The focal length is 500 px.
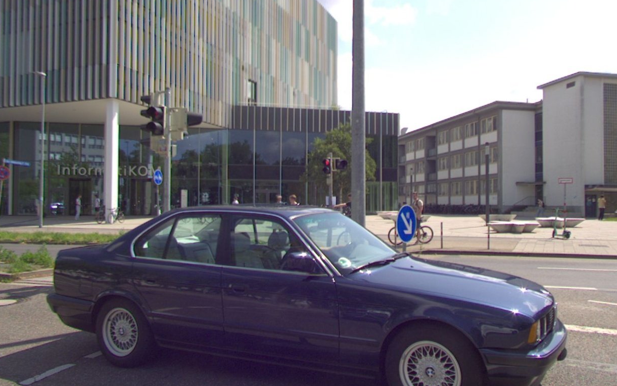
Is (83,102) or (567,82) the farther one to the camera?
(567,82)

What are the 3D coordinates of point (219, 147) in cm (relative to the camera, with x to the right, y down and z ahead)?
(-821, -407, 4692)

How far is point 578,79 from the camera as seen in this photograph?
4518 centimetres

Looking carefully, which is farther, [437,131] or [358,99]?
[437,131]

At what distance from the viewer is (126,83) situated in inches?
1368

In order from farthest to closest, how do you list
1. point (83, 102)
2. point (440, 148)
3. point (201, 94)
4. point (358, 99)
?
point (440, 148)
point (201, 94)
point (83, 102)
point (358, 99)

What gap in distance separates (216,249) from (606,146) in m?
49.8

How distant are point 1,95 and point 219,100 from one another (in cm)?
1641

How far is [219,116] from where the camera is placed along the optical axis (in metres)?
45.3

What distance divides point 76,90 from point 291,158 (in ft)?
64.8

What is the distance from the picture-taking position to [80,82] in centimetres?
3481

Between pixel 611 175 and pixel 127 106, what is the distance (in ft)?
139

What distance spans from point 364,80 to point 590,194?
44753mm

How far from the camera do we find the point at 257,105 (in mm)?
51947

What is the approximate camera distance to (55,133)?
4898 cm

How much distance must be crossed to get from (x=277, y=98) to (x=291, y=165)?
11446 mm

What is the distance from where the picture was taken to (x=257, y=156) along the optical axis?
156ft

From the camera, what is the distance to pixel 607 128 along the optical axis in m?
46.0

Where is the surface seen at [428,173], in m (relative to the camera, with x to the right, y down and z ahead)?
(16.38, -2.58, 68.27)

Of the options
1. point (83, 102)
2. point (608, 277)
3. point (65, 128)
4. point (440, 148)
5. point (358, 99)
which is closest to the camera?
point (358, 99)

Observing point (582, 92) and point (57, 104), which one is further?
point (582, 92)

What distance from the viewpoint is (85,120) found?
4132cm

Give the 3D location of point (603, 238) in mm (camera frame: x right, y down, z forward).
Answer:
(11895, 1788, 19930)
